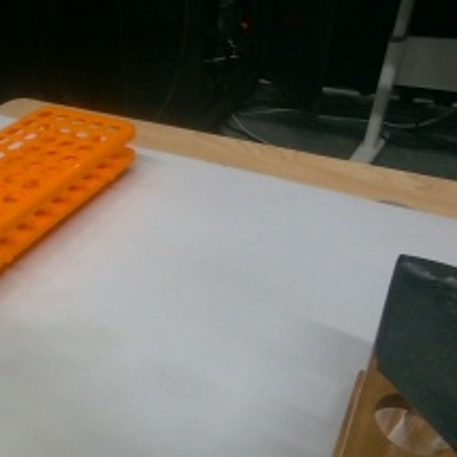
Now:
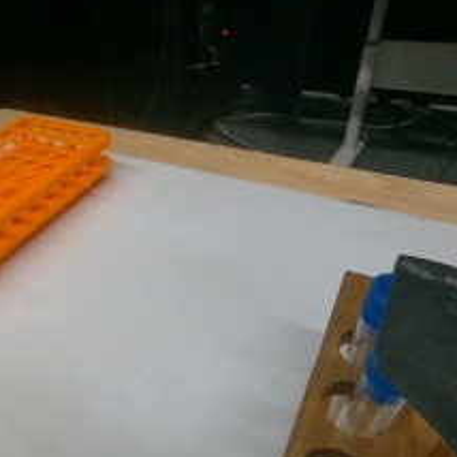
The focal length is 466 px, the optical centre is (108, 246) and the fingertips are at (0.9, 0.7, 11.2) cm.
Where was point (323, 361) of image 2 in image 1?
[375, 372]
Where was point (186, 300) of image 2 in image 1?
[214, 299]
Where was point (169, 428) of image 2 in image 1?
[198, 432]
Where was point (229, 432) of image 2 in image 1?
[261, 438]
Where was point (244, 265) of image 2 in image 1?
[274, 265]
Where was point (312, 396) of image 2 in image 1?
[364, 408]
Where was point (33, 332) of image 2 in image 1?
[55, 327]
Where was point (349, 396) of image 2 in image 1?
[406, 410]
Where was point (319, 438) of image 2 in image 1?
[374, 455]
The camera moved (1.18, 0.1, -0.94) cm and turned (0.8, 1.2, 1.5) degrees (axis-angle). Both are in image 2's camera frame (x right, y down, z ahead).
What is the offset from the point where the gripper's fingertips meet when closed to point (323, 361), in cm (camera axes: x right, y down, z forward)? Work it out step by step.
Match in image 1: (375, 372)
Lens distortion: small
Without the rotation = (375, 372) rotated by (-0.8, -1.2, -1.5) degrees = (366, 371)
Shift in x = 366 - 323 = 43 px
Pixels from centre = 366 - 108 = 258 px
Depth = (focal length * move right - pixels from centre * move ahead) / shift = (466 * 1.18 - 258 * (-0.94)) / 43 = (549.88 - (-242.52)) / 43 = 792.4 / 43 = 18.4 cm
Right of the camera = (x - centre x) * depth / focal length = (323 - 108) * 18.4 / 466 = 8.5 cm
Down from the camera = (y - centre y) * depth / focal length = (361 - 246) * 18.4 / 466 = 4.5 cm
From the fingertips = (right, down, depth) - fingertips = (8.5, 4.5, 18.4) - (0.9, 0.7, 11.2) = (7.6, 3.8, 7.2) cm
Would closing now pinch that exact spot? no
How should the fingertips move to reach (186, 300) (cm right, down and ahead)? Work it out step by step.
Match in image 1: (214, 299)
Lens distortion: small
Without the rotation = (214, 299) rotated by (-0.8, -1.2, -1.5) degrees = (205, 303)
Shift in x = 205 - 186 = 19 px
Pixels from centre = 205 - 108 = 97 px
Depth = (focal length * move right - pixels from centre * move ahead) / shift = (466 * 1.18 - 97 * (-0.94)) / 19 = (549.88 - (-91.18)) / 19 = 641.06 / 19 = 33.7 cm
Right of the camera = (x - centre x) * depth / focal length = (186 - 108) * 33.7 / 466 = 5.6 cm
Down from the camera = (y - centre y) * depth / focal length = (300 - 246) * 33.7 / 466 = 3.9 cm
From the fingertips = (right, down, depth) - fingertips = (5.6, 3.9, 33.7) - (0.9, 0.7, 11.2) = (4.7, 3.2, 22.5) cm
Would closing now pinch that exact spot? no
